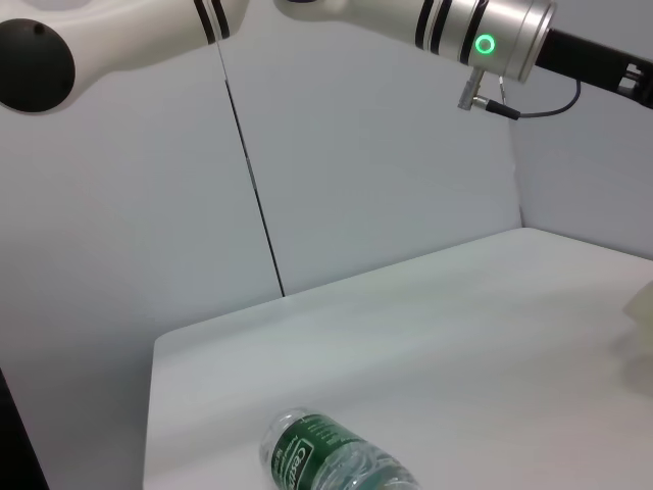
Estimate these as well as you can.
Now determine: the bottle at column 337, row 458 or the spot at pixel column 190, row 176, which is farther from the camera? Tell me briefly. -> The spot at pixel column 190, row 176, it's more distant.
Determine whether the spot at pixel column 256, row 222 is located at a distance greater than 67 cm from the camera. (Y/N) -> Y
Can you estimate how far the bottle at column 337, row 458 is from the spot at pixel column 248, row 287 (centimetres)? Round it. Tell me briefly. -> Estimated: 56 cm.
